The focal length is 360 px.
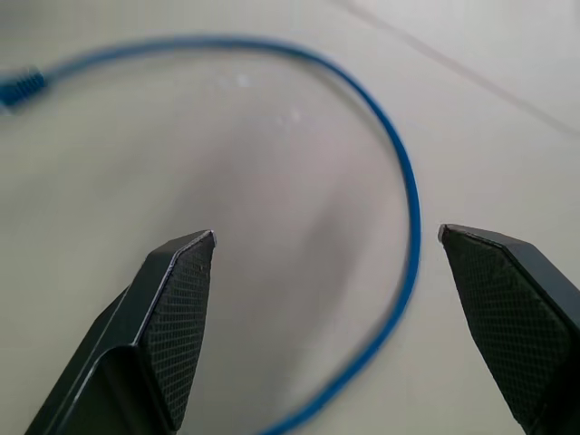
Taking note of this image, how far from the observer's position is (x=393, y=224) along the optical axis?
0.17 meters

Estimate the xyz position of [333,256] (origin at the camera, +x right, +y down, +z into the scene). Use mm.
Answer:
(21, 17, 153)

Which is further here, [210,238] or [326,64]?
[326,64]

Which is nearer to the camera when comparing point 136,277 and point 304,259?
point 136,277

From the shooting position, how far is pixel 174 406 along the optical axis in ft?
0.22

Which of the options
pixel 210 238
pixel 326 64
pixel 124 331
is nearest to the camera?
pixel 124 331

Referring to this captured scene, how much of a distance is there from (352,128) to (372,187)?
3.6 centimetres

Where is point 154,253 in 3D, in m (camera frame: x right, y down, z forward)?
(-0.028, 0.008, 0.077)

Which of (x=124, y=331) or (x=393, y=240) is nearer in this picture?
(x=124, y=331)

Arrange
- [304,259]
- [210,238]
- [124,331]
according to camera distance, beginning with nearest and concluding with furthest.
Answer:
[124,331] → [210,238] → [304,259]

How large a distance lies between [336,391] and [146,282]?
0.09 m

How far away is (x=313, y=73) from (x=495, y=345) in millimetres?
169

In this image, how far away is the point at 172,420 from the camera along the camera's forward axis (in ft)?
0.21

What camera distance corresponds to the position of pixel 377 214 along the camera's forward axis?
0.552 ft

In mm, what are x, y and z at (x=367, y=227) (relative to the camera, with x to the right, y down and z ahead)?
(37, 4, 164)

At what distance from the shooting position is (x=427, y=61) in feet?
0.76

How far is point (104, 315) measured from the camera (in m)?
0.06

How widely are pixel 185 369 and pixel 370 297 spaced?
93 mm

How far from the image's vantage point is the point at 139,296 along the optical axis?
0.07m

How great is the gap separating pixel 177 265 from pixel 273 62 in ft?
0.51

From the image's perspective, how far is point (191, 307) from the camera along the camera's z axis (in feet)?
0.26

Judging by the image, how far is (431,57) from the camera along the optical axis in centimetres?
23.4

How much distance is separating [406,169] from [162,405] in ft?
0.52
